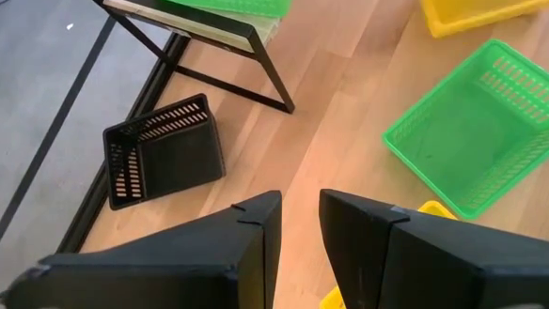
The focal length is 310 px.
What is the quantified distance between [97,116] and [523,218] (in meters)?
1.452

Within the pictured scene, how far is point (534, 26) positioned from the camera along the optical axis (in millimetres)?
365

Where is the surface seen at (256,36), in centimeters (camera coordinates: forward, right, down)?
(24.2, -1.5, -9.5)

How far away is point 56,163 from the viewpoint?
51.31 inches

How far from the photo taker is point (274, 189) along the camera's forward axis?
39.2cm

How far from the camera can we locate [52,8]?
1.504 m

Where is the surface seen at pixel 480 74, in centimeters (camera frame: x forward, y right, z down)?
(36.5, 24.8, -9.6)

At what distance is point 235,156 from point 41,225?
129.1 cm

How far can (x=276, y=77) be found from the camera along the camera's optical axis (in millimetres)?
310

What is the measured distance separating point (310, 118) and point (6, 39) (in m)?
1.898

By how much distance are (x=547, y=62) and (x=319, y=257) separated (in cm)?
35.0

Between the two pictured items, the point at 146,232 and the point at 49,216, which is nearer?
the point at 146,232

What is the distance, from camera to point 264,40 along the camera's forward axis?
26.1cm

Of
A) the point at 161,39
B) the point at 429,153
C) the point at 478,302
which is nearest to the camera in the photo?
the point at 478,302

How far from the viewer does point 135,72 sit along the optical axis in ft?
4.327

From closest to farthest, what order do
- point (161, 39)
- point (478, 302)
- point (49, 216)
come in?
point (478, 302)
point (161, 39)
point (49, 216)

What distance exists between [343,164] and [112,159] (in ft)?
1.034

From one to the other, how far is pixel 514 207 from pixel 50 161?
158.9cm

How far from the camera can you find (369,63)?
39.7 centimetres

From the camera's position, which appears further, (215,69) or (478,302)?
(215,69)

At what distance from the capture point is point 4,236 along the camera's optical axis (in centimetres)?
127.9

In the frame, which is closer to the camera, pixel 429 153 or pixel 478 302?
pixel 478 302

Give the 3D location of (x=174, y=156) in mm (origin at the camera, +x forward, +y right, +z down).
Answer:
(445, -147, 3)
